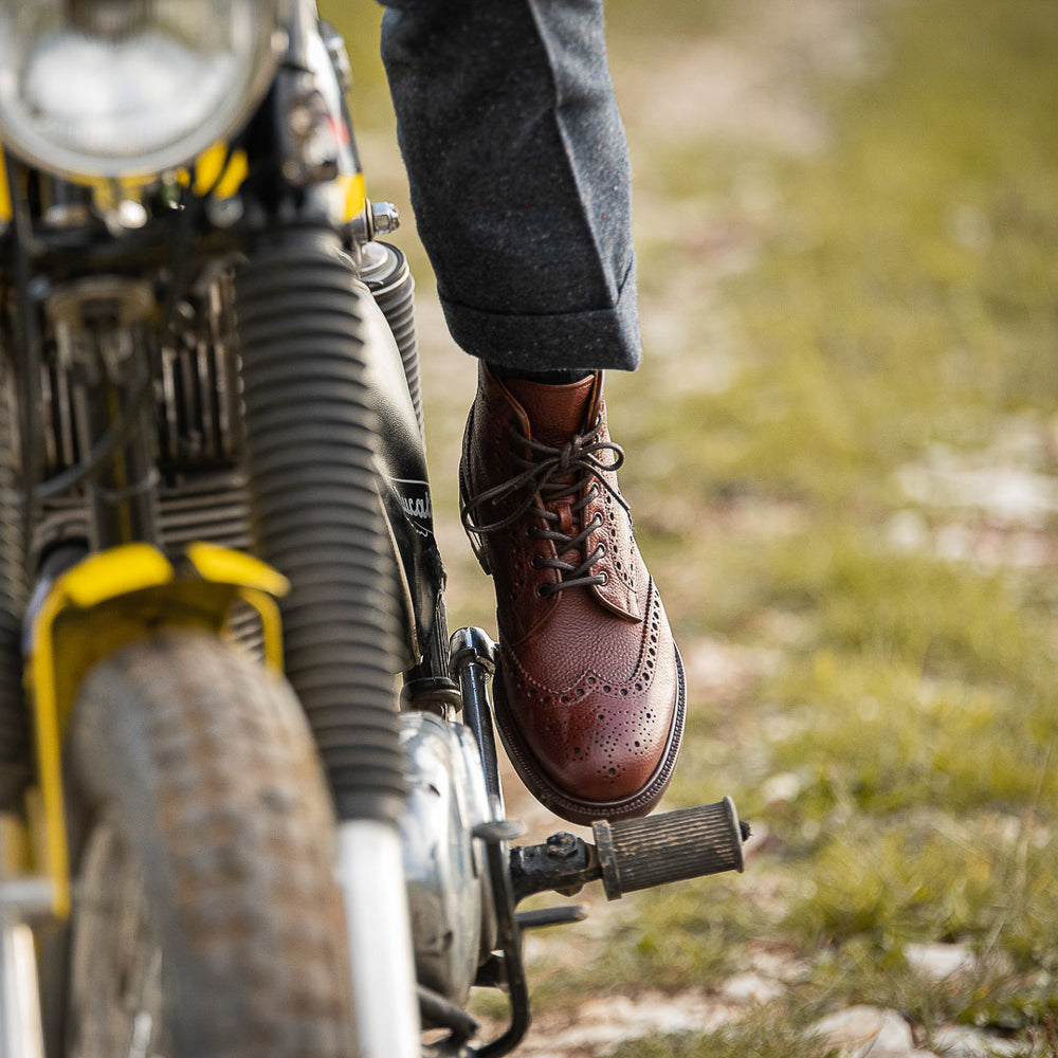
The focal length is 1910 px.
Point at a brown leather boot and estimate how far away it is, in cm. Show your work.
Location: (570, 602)
Opposite edges: (523, 380), (615, 818)
Apparent size = sqrt((615 - 523)^2 + (818 - 380)^2) = 448 px
True size: about 26.8 cm
Distance = focal length * true size / apparent size = 1910 * 26.8 / 448 = 114.3 cm
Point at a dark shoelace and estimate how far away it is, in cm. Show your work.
Location: (550, 490)
Opposite edges: (537, 591), (576, 435)
Apparent size = sqrt((576 - 537)^2 + (591 - 435)^2) = 161 px
True size: about 9.7 cm
Distance = focal length * true size / apparent size = 1910 * 9.7 / 161 = 115.1 cm
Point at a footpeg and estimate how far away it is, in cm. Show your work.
Location: (635, 854)
Opposite edges: (510, 875), (747, 833)
Apparent size = sqrt((747 - 510)^2 + (875 - 833)^2) = 241 px
True size: about 12.5 cm
Distance = focal length * true size / apparent size = 1910 * 12.5 / 241 = 99.1 cm
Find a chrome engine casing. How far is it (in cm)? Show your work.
Location: (444, 853)
Opposite edges: (432, 713), (455, 1003)
Apparent size = sqrt((455 - 432)^2 + (1003 - 713)^2) = 291 px
True size: about 14.0 cm
Distance = focal length * true size / apparent size = 1910 * 14.0 / 291 = 91.9 cm
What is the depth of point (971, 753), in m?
1.543
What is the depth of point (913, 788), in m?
1.512
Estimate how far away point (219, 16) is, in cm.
71.0
